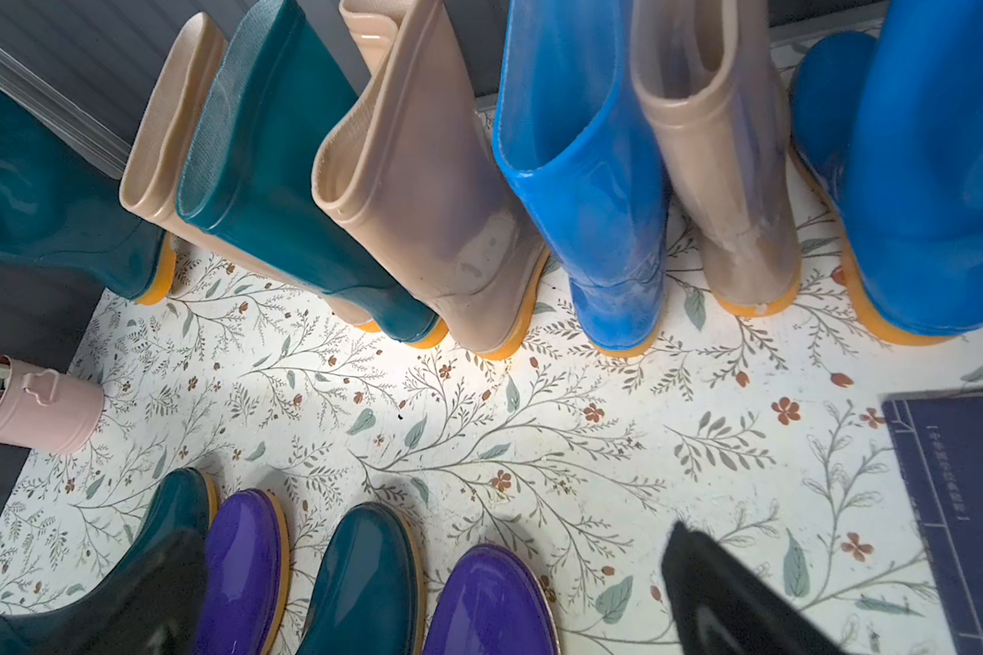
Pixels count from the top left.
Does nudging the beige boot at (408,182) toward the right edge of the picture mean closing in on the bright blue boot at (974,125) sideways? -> yes
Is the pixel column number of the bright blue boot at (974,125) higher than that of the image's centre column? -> yes
